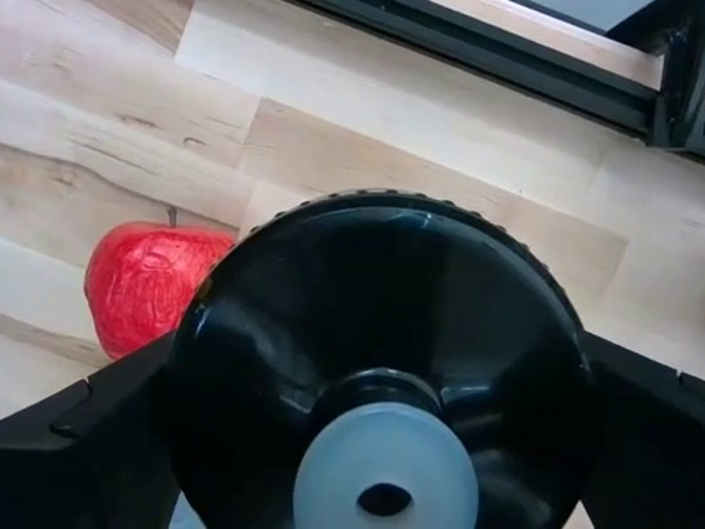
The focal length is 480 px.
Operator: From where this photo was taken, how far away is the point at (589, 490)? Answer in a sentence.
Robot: The range from the camera to the point at (589, 490) is 0.084m.
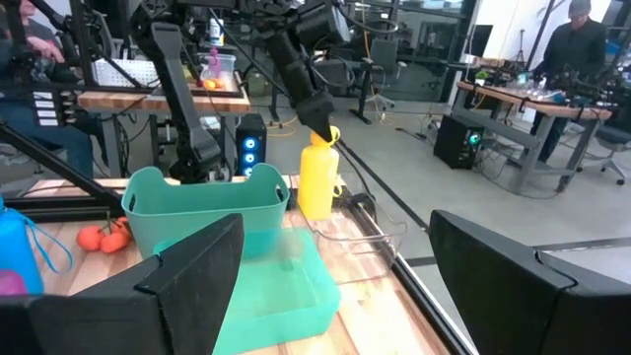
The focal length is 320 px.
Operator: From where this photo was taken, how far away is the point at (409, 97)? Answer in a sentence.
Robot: The range from the camera to the point at (409, 97) is 5.488m.
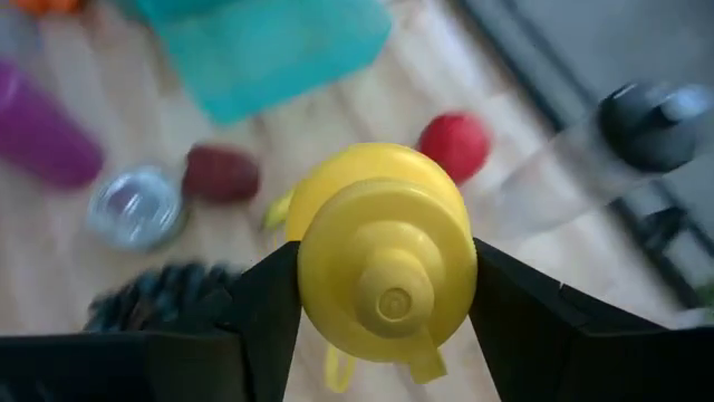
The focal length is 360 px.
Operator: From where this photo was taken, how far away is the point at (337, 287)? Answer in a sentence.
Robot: The range from the camera to the point at (337, 287) is 0.090m.
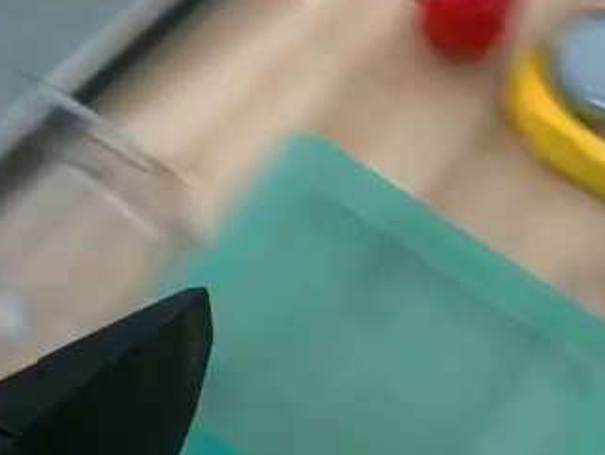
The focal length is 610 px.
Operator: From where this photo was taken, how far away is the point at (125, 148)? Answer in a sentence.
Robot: The range from the camera to the point at (125, 148) is 0.456m.
